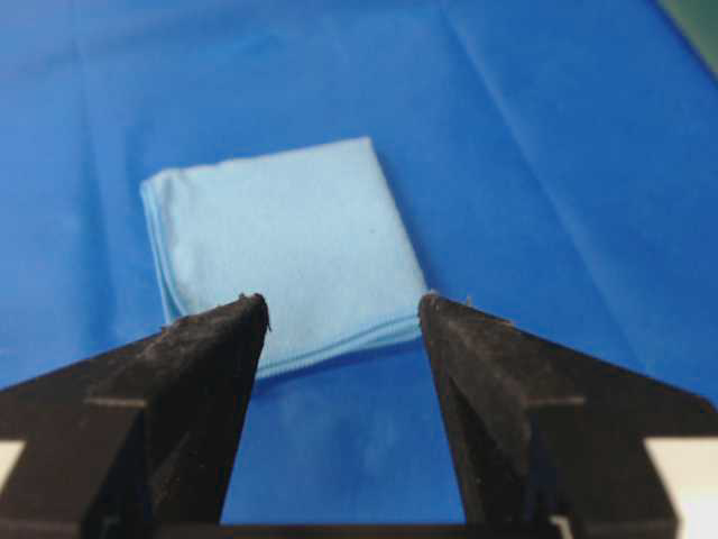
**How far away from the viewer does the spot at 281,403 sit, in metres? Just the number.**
0.383

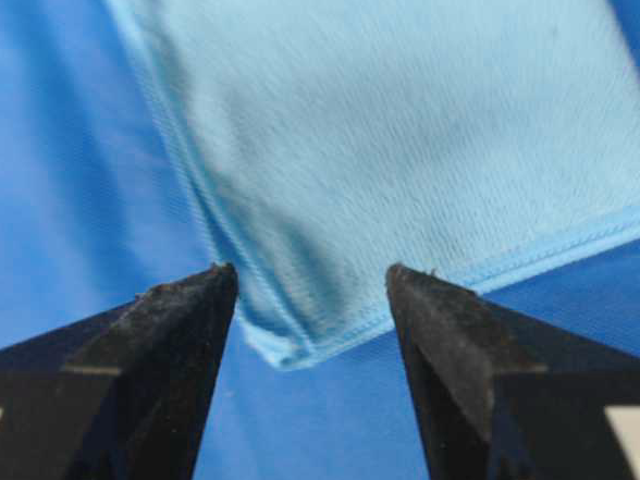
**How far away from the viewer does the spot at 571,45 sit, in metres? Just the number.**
0.217

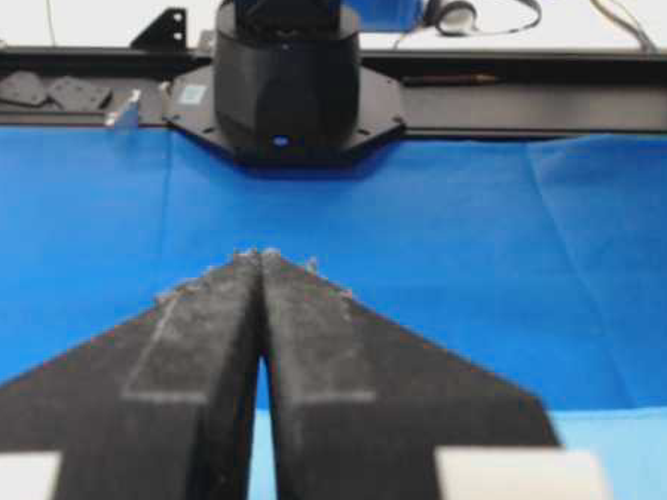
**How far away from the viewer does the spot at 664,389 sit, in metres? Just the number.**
0.581

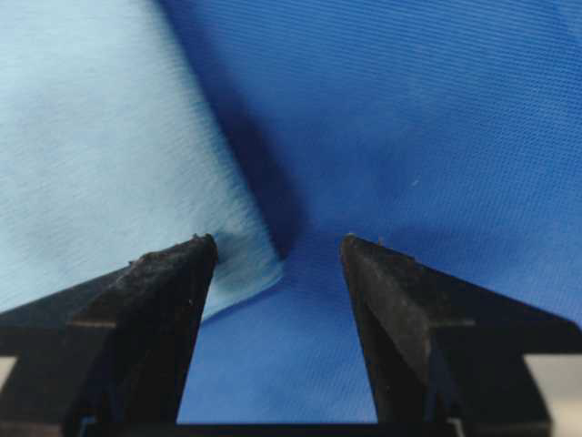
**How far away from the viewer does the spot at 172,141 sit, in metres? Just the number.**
0.179

